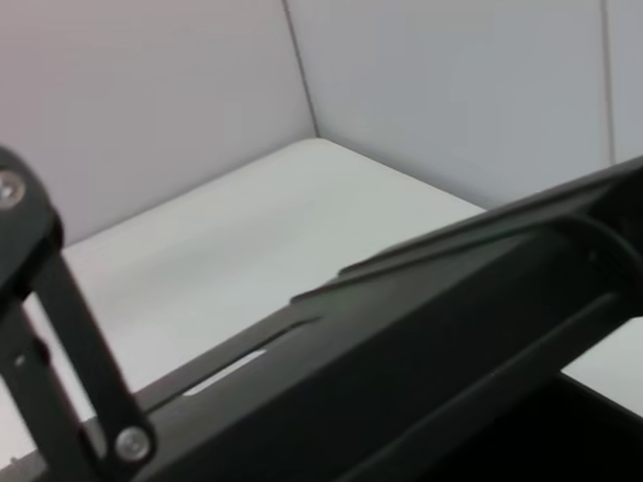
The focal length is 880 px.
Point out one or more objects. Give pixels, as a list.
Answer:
- lid [455, 332]

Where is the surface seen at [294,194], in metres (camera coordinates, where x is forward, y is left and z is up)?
(0.816, 0.025, 0.044)

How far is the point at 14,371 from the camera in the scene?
0.134 metres

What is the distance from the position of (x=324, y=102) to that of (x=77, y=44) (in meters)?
0.263

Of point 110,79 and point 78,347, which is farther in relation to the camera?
point 110,79

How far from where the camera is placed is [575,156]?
62.4 cm

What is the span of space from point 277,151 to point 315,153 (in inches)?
3.27

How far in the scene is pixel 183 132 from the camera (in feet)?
2.944

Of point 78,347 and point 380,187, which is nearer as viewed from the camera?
point 78,347

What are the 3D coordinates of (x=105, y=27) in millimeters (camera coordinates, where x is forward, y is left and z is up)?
(809, 199, 197)

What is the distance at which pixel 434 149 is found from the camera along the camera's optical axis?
0.783 metres

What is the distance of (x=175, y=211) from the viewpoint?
2.827 ft

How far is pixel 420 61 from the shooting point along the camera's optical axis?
2.413 ft

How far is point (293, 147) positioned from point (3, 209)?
81.5 cm

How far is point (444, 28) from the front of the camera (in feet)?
2.250

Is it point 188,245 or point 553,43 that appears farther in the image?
point 188,245

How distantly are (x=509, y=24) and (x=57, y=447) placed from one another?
0.544 metres

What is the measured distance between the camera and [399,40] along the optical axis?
0.749 m
